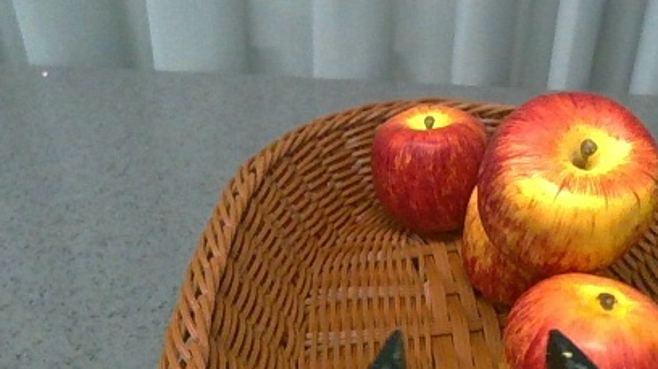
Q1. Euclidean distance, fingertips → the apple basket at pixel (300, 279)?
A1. About 238 mm

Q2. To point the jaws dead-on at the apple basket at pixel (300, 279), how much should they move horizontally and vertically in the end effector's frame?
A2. 62 mm to the left, 130 mm down

